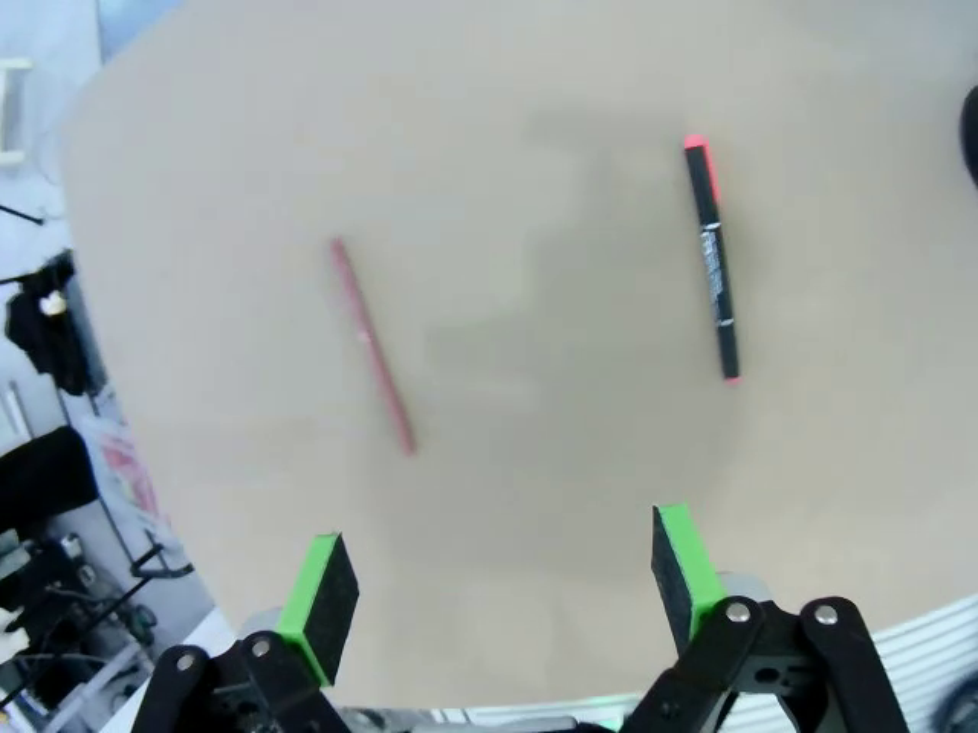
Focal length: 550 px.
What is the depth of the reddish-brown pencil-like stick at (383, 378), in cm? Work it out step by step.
Real span ≈ 14.2 cm
Edges: (332, 241), (411, 453)
Span in pixels = √((411 − 332)² + (453 − 241)²) = 226 px
Depth = focal length × real span / span in pixels = 550 × 14.2 / 226 = 34.6 cm
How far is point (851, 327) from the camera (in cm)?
27.7
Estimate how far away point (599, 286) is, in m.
0.302
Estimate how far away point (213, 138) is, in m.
0.319
